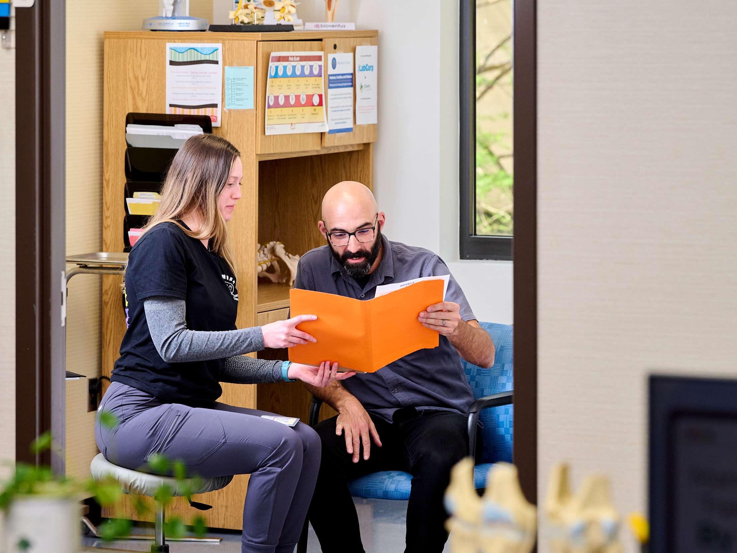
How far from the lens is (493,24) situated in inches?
314

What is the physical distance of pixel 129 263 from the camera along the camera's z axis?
480 centimetres

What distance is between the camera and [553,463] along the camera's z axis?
340 centimetres

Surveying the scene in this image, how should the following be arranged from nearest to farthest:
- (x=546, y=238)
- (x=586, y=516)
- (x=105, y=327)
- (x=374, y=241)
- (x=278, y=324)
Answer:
(x=586, y=516) → (x=546, y=238) → (x=278, y=324) → (x=374, y=241) → (x=105, y=327)

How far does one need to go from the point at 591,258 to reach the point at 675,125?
29 cm

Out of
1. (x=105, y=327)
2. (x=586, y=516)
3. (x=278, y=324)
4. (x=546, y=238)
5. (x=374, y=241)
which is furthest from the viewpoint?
(x=105, y=327)

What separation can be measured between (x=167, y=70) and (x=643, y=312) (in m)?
3.58

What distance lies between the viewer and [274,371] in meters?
5.12

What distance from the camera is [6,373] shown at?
13.6 feet

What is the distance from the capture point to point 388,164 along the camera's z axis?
7.97 meters

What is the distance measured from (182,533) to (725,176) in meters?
1.38

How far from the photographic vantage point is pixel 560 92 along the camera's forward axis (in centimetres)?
330

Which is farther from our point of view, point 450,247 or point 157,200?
point 450,247

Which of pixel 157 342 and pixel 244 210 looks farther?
pixel 244 210

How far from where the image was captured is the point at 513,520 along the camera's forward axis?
195 cm

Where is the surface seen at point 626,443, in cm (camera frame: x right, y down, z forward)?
(47, 30, 331)

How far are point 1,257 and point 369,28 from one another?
4031 mm

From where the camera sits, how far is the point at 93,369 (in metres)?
6.84

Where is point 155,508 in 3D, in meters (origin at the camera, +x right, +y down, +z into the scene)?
(-0.68, 0.75, 5.88)

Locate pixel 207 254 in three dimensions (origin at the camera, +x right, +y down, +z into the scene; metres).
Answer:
(-0.44, -0.06, 4.98)

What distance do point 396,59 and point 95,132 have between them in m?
1.61

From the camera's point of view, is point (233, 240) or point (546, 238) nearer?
point (546, 238)

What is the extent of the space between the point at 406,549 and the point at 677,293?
183cm
